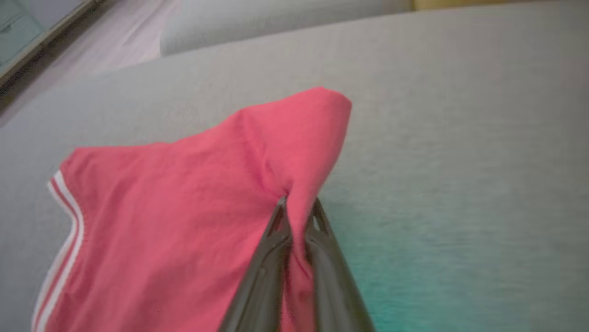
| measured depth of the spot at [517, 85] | 16.7 cm |
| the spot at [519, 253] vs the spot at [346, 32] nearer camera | the spot at [519, 253] |
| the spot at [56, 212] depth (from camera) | 20.3 cm |
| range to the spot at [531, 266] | 11.1 cm |
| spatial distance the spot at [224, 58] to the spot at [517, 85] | 30.1 cm |
